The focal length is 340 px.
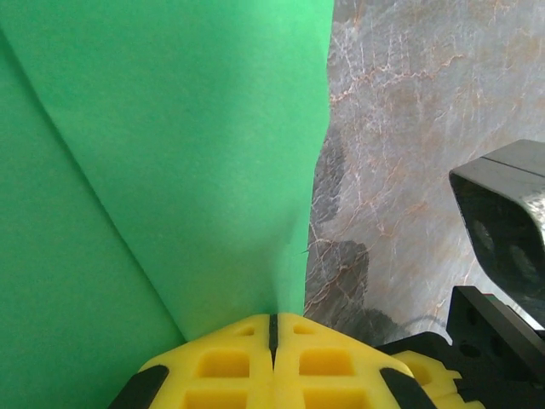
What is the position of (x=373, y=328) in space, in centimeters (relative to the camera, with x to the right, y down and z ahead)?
(4.6, 5.4, 14.6)

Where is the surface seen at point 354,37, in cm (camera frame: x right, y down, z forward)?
(2.4, -4.6, 9.1)

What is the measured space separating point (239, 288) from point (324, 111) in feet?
0.166

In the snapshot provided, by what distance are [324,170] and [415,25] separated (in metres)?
0.061

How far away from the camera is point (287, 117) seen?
0.080m

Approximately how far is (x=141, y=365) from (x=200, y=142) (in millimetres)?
47

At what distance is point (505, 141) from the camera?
0.716 feet

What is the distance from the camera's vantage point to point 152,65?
57 millimetres

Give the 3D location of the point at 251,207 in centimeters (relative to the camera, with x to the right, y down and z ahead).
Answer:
(-0.4, 0.0, 7.7)

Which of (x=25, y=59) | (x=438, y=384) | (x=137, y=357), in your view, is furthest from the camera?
(x=438, y=384)

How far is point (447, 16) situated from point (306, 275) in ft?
0.359

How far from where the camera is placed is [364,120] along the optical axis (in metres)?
0.103

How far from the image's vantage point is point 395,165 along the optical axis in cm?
12.4

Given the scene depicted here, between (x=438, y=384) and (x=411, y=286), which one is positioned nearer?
(x=438, y=384)

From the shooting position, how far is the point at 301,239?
93 mm

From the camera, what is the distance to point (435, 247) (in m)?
0.175

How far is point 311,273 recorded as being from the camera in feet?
0.339

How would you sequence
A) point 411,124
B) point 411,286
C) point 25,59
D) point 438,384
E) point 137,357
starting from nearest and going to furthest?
1. point 25,59
2. point 137,357
3. point 438,384
4. point 411,124
5. point 411,286

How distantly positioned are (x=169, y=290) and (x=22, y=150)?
3.7cm

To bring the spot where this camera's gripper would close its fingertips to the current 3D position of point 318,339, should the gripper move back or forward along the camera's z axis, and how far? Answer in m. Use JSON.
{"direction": "back", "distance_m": 0.020}

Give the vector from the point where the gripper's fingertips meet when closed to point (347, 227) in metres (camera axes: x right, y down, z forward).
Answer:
(0.025, -0.027, 0.017)

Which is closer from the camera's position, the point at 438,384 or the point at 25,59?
the point at 25,59

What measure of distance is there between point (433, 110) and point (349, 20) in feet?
0.218

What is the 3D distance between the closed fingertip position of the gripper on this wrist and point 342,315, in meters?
0.040

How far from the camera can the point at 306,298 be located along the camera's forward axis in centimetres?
10.5

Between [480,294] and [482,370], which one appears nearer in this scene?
[482,370]

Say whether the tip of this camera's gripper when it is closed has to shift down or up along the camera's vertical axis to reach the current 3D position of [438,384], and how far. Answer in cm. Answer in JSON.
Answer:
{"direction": "down", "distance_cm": 1.9}
